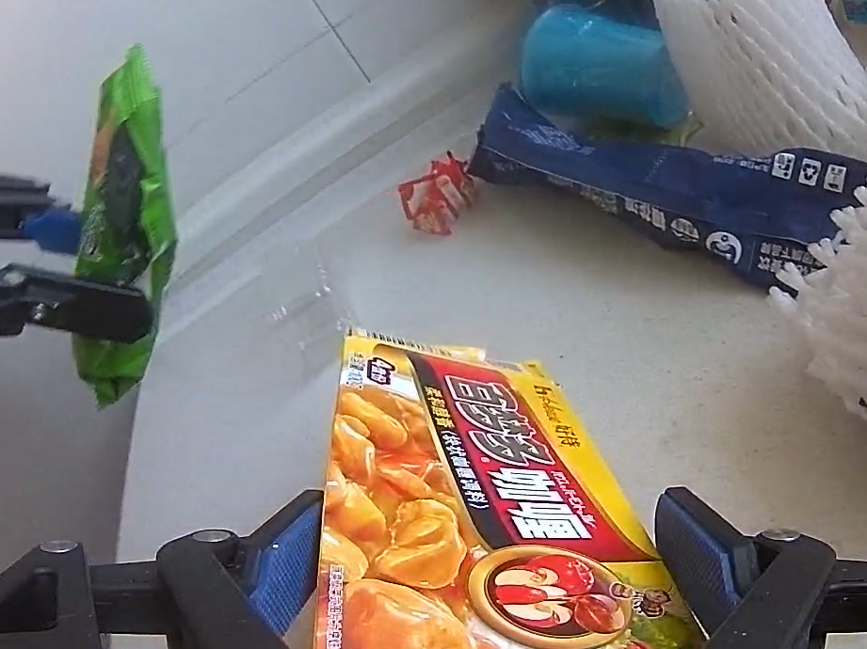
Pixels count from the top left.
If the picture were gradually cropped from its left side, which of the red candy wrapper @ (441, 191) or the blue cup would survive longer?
The blue cup.
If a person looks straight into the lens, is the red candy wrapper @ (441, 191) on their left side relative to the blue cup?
No.
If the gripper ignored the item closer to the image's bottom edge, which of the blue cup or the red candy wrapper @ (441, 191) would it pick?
The blue cup.
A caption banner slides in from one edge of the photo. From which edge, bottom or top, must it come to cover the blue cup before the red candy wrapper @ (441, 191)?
Top.
